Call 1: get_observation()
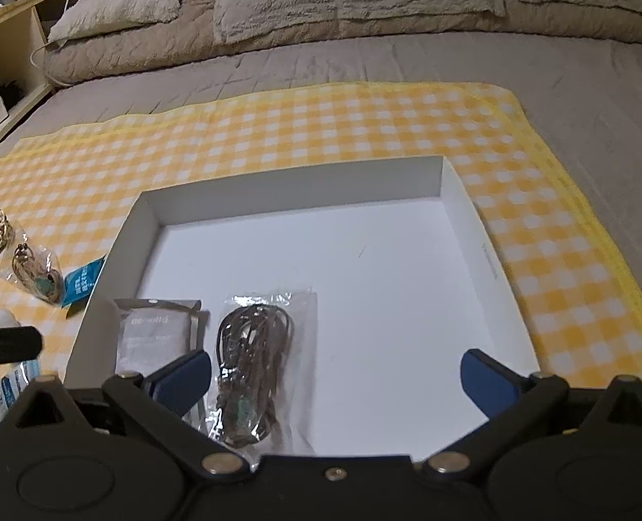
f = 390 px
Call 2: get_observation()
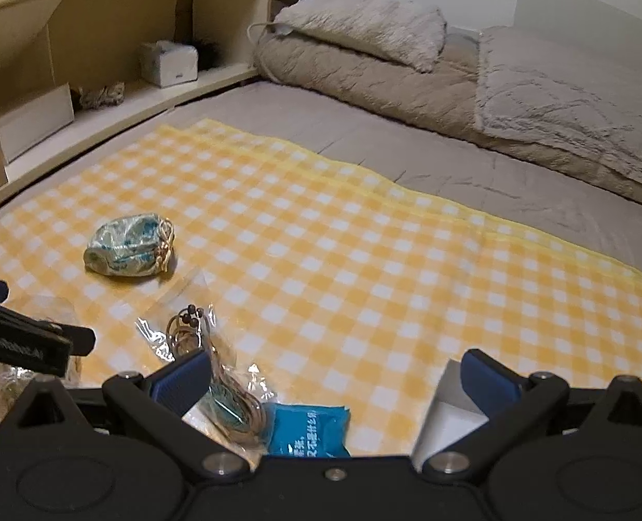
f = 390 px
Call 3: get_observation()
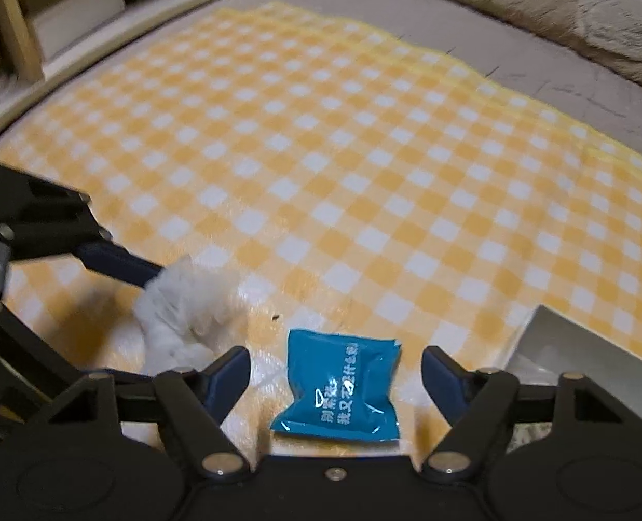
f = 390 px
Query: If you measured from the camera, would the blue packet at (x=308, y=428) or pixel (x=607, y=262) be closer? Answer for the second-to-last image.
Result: The blue packet at (x=308, y=428)
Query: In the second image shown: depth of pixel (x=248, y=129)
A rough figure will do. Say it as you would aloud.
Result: Sixty-two centimetres
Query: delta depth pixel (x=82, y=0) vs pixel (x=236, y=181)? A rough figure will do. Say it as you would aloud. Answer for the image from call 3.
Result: Eleven centimetres
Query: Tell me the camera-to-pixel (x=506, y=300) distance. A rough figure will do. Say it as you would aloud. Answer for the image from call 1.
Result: Twenty-four centimetres
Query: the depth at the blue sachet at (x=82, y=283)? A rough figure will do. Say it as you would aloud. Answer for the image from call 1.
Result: Thirty-four centimetres
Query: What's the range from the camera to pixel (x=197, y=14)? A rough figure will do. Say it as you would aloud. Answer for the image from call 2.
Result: Eighty-six centimetres
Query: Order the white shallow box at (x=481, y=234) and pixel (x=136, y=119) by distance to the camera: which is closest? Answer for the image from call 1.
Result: The white shallow box at (x=481, y=234)
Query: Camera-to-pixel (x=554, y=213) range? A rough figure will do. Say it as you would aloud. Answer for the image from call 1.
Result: Thirty-five centimetres
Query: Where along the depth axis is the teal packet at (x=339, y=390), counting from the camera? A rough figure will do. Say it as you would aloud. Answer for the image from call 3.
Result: Nineteen centimetres
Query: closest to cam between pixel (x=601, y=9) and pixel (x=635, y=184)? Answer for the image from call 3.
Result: Pixel (x=635, y=184)
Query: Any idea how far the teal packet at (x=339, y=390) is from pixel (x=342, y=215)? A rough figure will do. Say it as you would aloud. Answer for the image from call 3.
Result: Thirteen centimetres
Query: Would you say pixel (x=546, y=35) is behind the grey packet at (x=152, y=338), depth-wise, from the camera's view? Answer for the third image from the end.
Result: Yes
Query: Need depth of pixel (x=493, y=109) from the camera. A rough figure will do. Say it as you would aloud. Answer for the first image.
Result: Fifty centimetres
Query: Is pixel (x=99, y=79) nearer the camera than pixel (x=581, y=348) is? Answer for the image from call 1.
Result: No
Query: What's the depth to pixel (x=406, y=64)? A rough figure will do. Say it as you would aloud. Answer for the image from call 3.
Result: Forty centimetres
